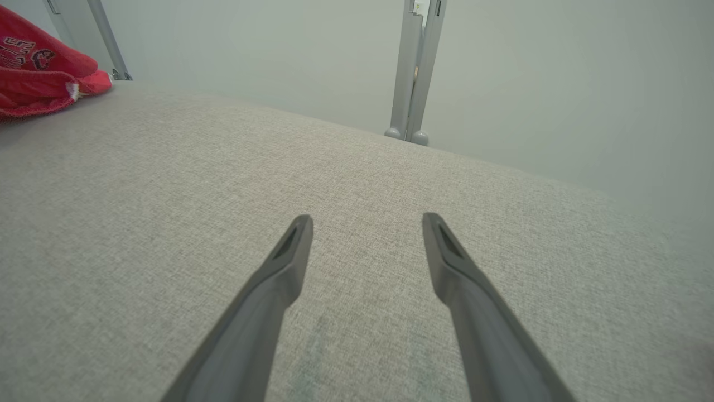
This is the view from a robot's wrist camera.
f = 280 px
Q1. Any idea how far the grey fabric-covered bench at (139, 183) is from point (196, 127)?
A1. about 11.3 cm

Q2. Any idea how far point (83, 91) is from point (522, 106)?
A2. about 71.9 cm

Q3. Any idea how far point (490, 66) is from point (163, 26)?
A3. about 87.7 cm

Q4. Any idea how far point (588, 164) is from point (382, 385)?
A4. about 61.1 cm

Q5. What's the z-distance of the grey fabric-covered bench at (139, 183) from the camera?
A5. about 22.0 cm

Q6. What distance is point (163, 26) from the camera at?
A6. about 76.2 cm

